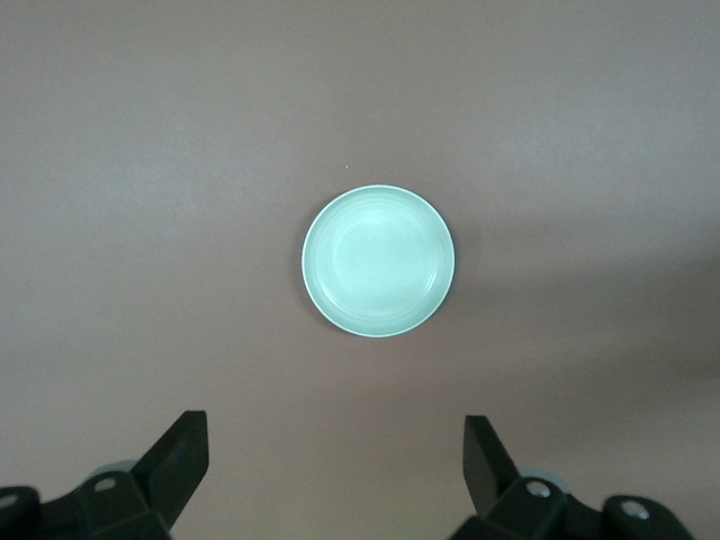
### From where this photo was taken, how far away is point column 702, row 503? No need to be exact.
Approx. 585 millimeters.

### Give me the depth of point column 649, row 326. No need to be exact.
Approx. 546 millimeters.

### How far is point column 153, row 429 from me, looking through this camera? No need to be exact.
Approx. 591 millimeters.

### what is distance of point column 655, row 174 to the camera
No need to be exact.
Approx. 513 millimeters.

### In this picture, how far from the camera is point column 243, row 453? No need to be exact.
Approx. 573 millimeters.

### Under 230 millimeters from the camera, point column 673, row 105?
Nope.

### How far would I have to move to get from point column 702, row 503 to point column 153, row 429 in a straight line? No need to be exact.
Approx. 747 millimeters.

